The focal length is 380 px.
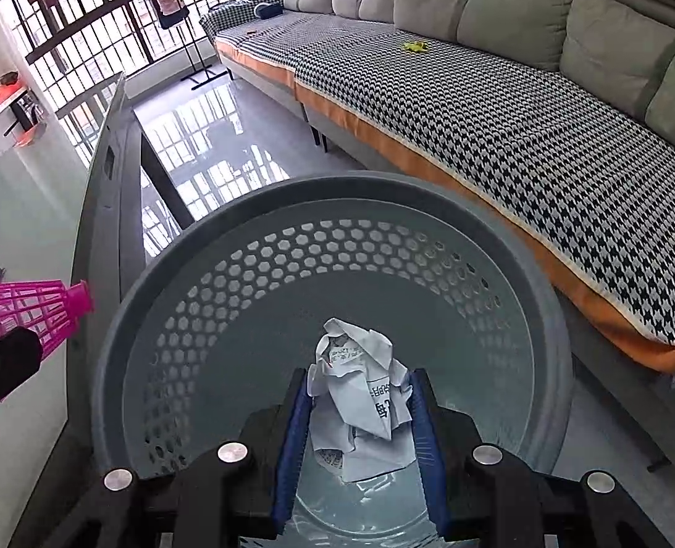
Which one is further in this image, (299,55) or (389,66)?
(299,55)

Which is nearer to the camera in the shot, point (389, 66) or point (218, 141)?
point (389, 66)

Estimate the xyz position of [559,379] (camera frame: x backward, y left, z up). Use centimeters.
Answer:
(-13.4, -9.2, -4.3)

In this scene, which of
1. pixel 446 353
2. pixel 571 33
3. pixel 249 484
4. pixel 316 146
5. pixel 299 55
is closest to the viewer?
pixel 249 484

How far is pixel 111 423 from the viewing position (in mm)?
172

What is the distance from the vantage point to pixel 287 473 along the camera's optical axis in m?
0.073

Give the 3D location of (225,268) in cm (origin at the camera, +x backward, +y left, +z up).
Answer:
(-27.3, 8.3, 0.4)

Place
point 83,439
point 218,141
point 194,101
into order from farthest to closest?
point 194,101, point 218,141, point 83,439

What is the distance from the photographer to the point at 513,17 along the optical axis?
89.8 centimetres

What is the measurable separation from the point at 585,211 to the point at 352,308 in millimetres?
451

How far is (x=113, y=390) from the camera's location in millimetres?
186

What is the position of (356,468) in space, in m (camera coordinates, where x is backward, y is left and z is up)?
(-0.102, -0.005, -0.058)

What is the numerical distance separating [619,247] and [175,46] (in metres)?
3.962

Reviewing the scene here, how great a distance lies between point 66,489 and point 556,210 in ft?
2.229

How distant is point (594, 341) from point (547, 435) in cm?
58.4

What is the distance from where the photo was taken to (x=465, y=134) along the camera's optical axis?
0.695 meters

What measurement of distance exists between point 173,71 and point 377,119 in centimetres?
320.0

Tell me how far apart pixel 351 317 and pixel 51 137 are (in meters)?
0.708

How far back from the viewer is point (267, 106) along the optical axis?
2.092 metres

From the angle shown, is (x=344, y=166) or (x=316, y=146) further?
(x=316, y=146)

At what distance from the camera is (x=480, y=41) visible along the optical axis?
1.033 m

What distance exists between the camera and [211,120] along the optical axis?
86.00 inches

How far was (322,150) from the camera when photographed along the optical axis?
1.607 m
